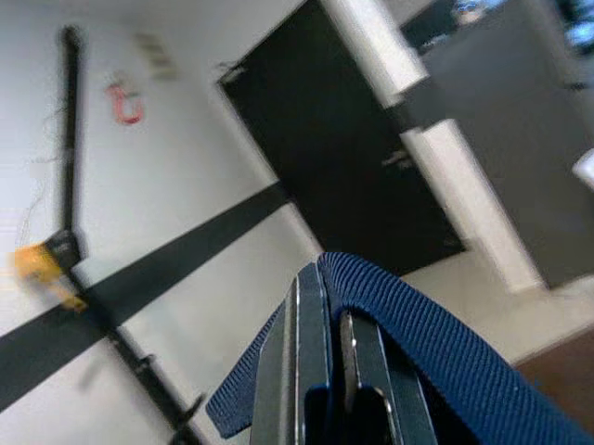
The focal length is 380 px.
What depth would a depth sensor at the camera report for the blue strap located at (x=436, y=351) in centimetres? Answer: 7.6
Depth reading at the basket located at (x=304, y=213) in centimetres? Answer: basket not visible
